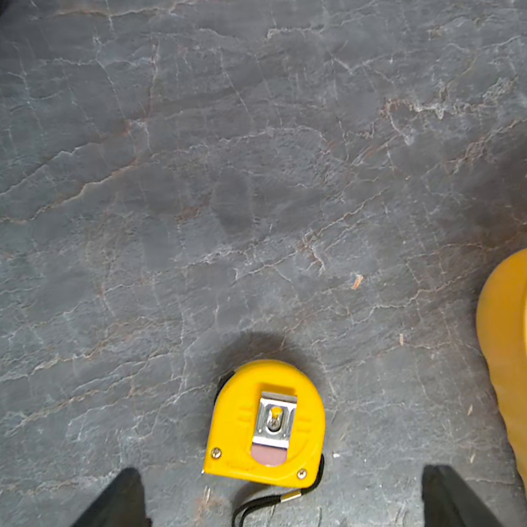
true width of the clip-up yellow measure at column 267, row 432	5.6 cm.
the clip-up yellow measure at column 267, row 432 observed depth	20.2 cm.
